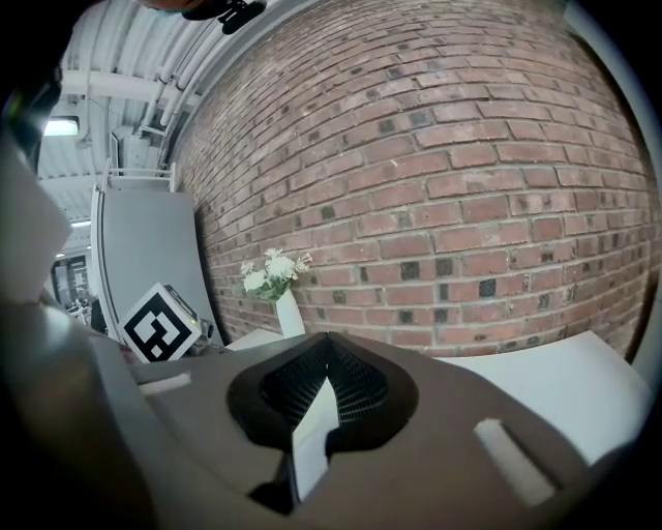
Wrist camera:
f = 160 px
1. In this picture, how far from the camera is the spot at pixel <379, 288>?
The camera is 0.377 metres from the spot at pixel <379, 288>.
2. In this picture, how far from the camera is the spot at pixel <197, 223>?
The camera is 0.824 metres from the spot at pixel <197, 223>.
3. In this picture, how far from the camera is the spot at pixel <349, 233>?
The camera is 0.389 metres from the spot at pixel <349, 233>.
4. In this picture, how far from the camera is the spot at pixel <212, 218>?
The camera is 0.707 metres from the spot at pixel <212, 218>.
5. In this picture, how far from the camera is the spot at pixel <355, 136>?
The camera is 0.334 metres from the spot at pixel <355, 136>.
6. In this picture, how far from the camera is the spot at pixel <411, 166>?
The camera is 0.295 metres from the spot at pixel <411, 166>.
